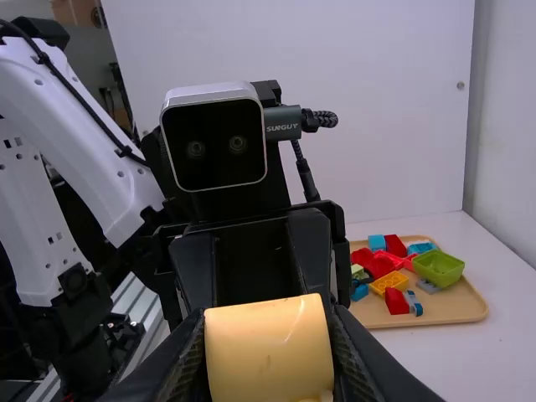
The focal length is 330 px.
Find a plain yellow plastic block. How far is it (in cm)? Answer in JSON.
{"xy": [266, 347], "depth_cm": 8.0}
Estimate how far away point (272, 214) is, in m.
0.171
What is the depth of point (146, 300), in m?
0.637
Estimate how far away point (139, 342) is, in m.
0.506
